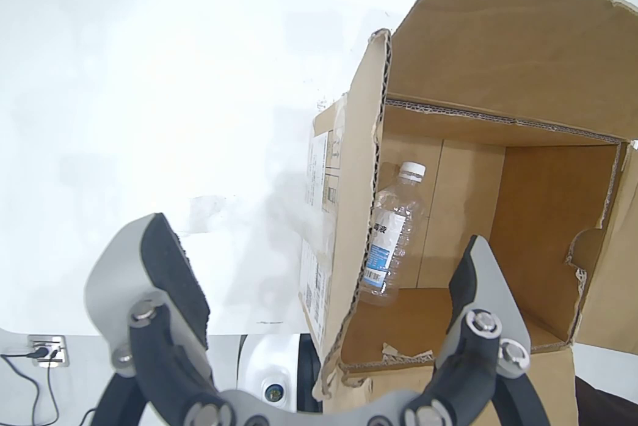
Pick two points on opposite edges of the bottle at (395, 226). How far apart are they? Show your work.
Real size ≈ 17.9 cm
Endpoints: (382, 305), (406, 162)
Size in pixels = √((406 - 382)² + (305 - 162)²) = 145 px
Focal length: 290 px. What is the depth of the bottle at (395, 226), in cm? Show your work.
Distance from the camera = focal length · real size / size in pixels = 290 · 17.9 / 145 = 35.8 cm
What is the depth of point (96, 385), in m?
0.97
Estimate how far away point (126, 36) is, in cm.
29.8
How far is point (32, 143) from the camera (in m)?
0.30
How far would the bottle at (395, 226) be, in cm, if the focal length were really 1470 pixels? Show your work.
Distance from the camera = focal length · real size / size in pixels = 1470 · 17.9 / 145 = 181.5 cm
